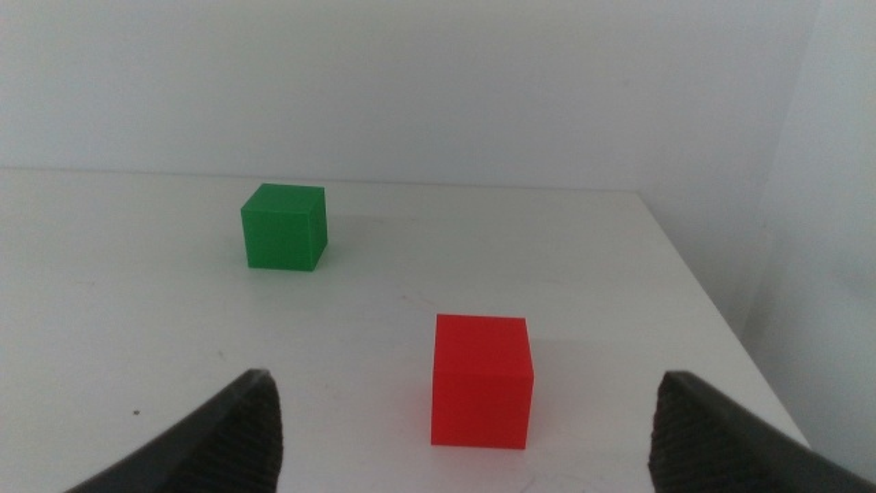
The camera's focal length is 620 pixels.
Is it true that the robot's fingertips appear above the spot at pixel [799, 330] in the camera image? No.
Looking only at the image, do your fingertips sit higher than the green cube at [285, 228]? No.
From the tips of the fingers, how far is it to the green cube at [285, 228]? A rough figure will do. The green cube at [285, 228] is 37 centimeters away.
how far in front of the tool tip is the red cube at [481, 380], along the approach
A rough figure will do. Roughly 16 centimeters.
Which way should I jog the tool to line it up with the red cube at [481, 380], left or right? Looks like right.
